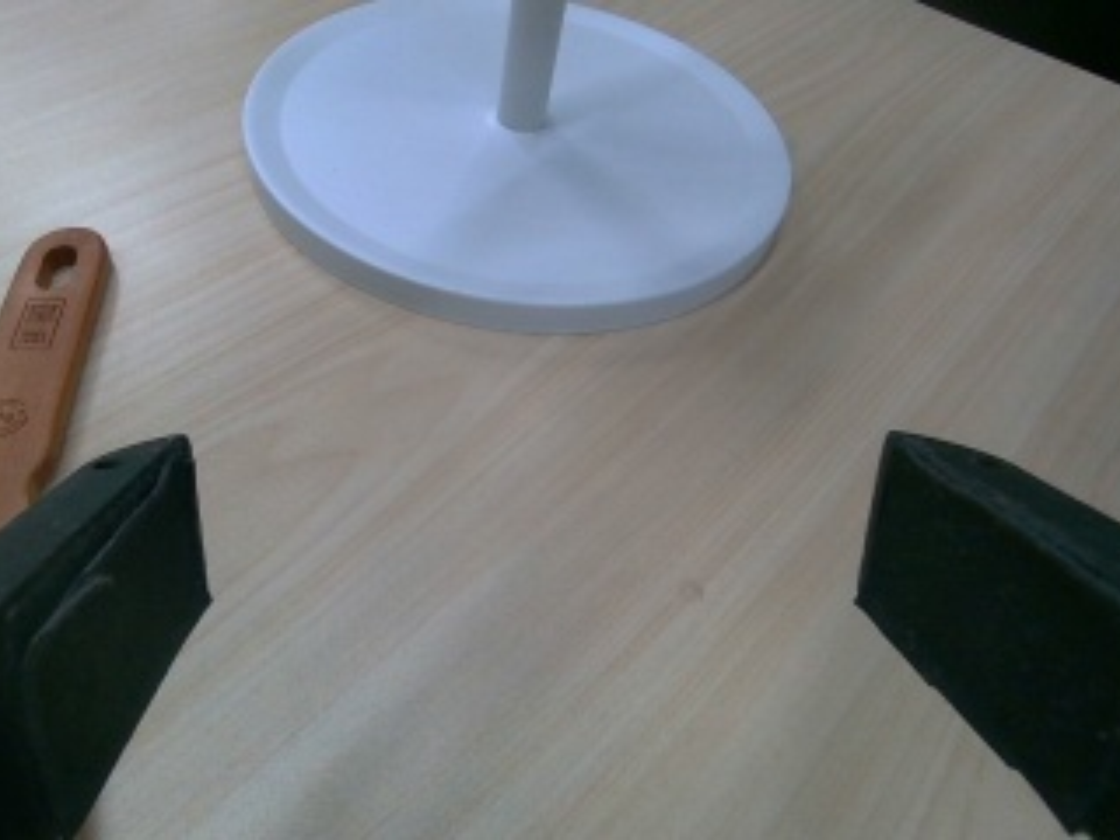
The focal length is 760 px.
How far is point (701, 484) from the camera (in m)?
0.21
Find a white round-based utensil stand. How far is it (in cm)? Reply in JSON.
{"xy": [526, 183], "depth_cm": 26.8}
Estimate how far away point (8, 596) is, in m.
0.06
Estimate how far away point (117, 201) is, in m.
0.26
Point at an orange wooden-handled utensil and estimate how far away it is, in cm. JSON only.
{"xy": [8, 439], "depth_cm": 18.9}
